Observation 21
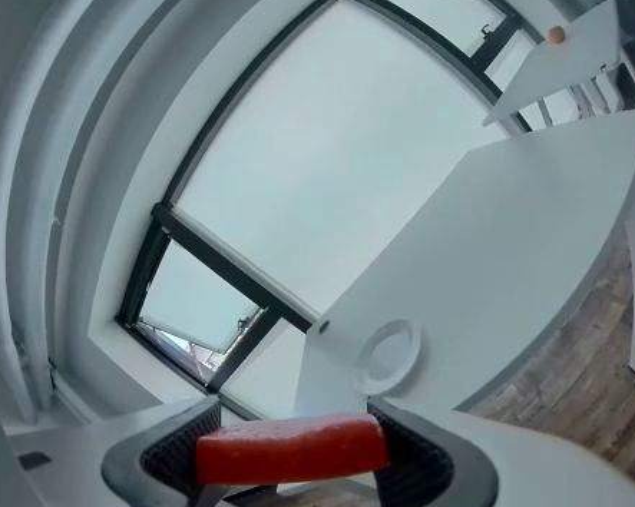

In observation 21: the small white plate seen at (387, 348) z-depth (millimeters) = 363
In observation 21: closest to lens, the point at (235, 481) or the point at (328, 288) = point at (235, 481)
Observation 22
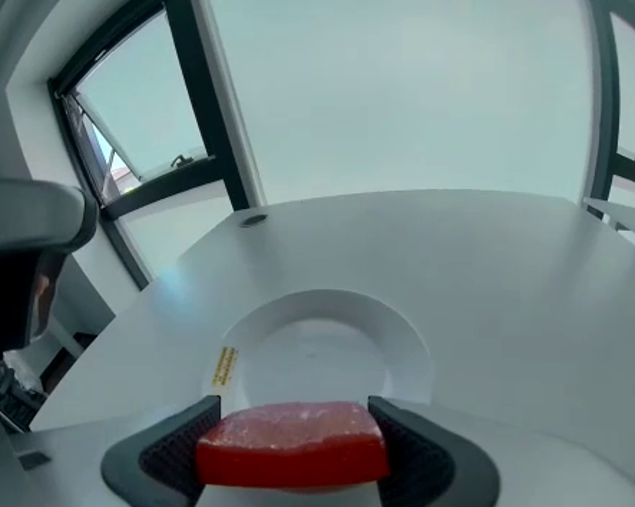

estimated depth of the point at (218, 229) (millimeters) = 450
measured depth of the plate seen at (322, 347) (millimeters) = 148
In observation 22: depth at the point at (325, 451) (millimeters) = 52
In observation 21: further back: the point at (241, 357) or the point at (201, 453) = point at (241, 357)
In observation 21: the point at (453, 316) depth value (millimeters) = 298
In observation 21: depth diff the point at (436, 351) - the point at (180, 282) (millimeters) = -965
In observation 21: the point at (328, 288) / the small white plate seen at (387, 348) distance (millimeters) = 826
